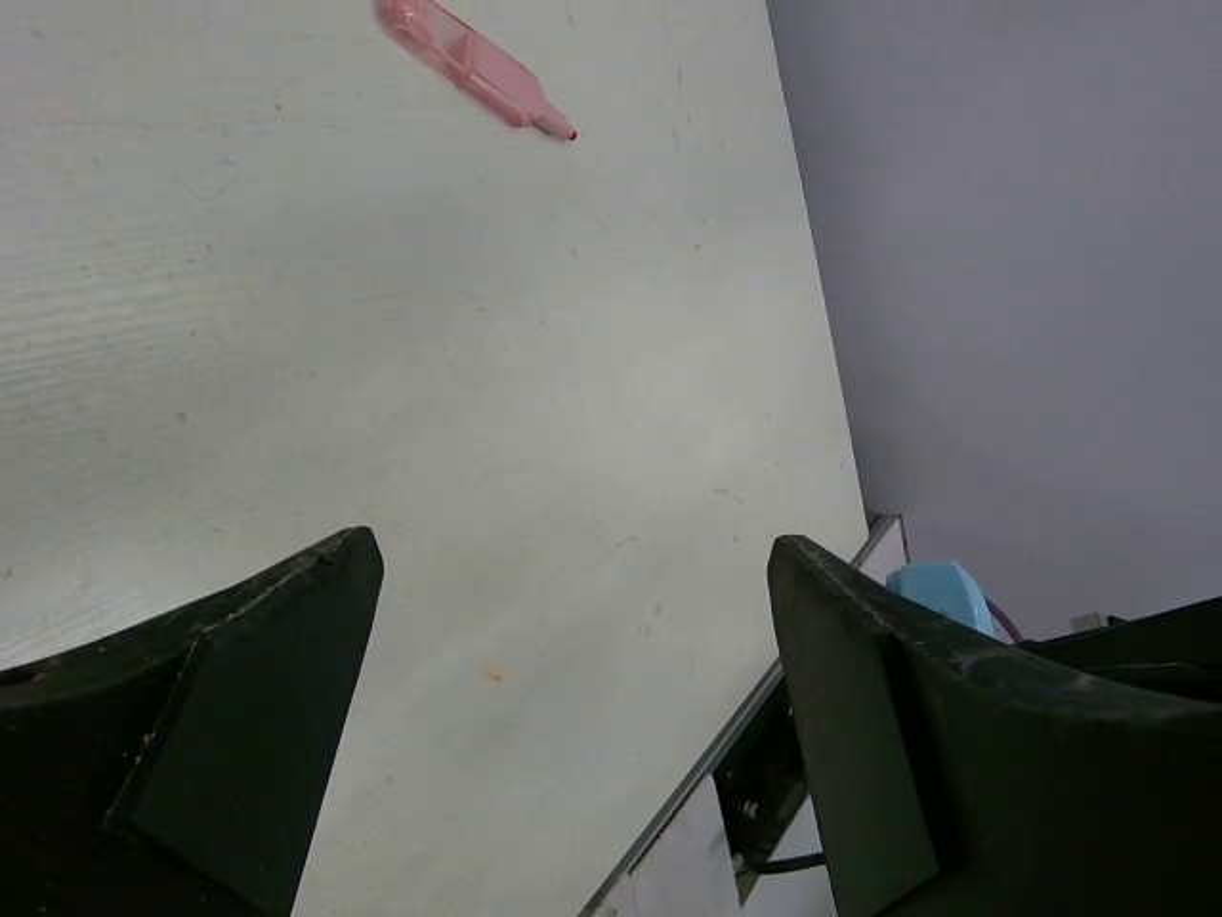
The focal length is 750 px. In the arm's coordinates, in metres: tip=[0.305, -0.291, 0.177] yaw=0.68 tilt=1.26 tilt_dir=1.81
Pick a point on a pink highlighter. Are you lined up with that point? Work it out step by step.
Pink highlighter: at (468, 62)
Where the gripper would land, going straight down: (206, 561)
Gap right in the image ≈ 0.086 m
Gap up in the image ≈ 0.222 m
Image right, in the arm's axes = (cos(yaw), sin(yaw)) = (cos(0.68), sin(0.68)) = (0.778, 0.629)
Image up, in the arm's axes = (-sin(yaw), cos(yaw)) = (-0.629, 0.778)
Move = gap right × image right + gap up × image up = 0.086 × (0.778, 0.629) + 0.222 × (-0.629, 0.778) = (-0.073, 0.227) m
Goal = tip + move = (0.305, -0.291) + (-0.073, 0.227) = (0.232, -0.064) m
Length of the move = √((-0.073)² + 0.227²) = 0.238 m
Lined up (within 0.02 m)? 0.238 ≥ 0.02, so no
